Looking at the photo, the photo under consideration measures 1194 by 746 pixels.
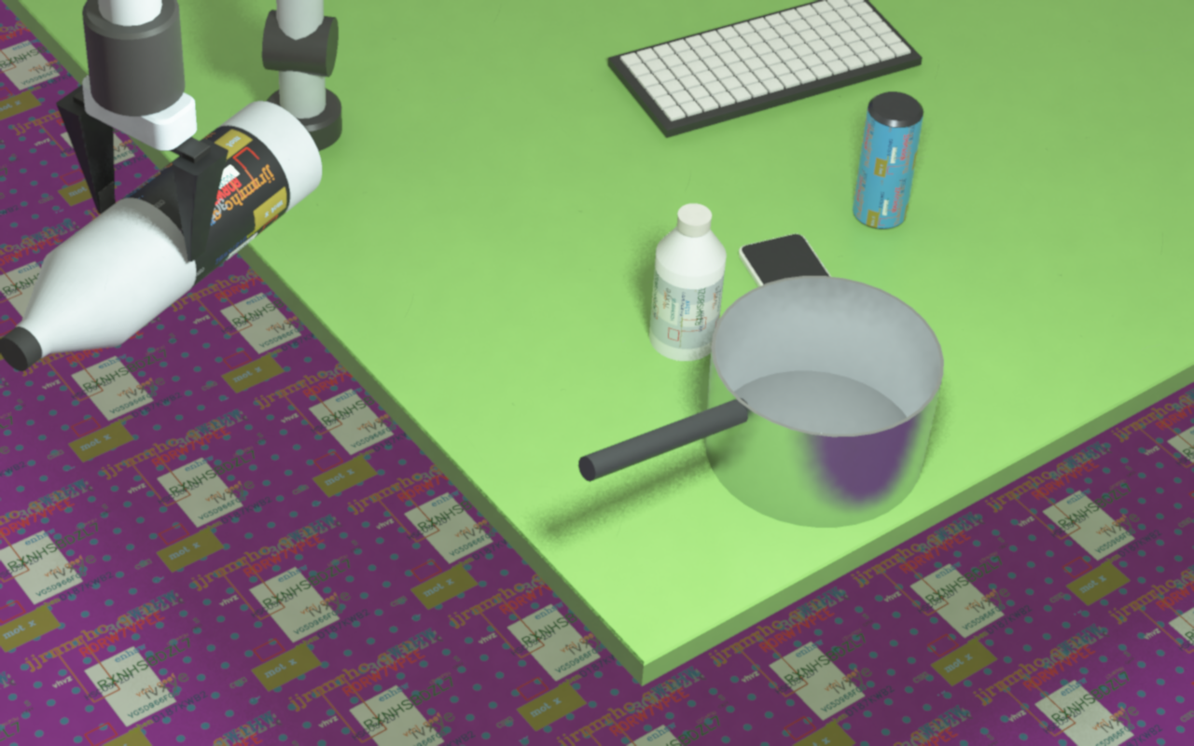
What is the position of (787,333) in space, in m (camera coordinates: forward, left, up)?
(2.376, -0.171, 0.036)

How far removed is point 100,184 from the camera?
2055mm

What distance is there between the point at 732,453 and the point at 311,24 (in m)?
0.614

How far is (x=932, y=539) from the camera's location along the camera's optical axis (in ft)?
11.353

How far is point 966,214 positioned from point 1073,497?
3.381ft

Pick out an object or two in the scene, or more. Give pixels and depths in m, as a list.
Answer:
- can (887, 159): 2.499 m

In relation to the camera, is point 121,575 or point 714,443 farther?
point 121,575

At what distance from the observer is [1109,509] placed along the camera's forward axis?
3.514 m

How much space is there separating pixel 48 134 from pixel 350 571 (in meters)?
0.996

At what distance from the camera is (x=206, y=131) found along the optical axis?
262.4 cm

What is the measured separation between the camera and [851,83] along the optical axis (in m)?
2.721

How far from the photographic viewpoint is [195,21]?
2.753 meters

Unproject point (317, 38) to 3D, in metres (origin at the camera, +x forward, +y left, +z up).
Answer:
(2.525, 0.267, 0.319)

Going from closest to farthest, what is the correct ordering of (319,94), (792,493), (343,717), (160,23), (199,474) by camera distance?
(160,23)
(792,493)
(319,94)
(343,717)
(199,474)

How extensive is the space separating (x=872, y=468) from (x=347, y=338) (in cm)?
51.0

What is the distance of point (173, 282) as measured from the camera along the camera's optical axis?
2.035 m

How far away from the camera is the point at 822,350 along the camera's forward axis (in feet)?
7.851

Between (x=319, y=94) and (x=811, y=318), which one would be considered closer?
(x=811, y=318)
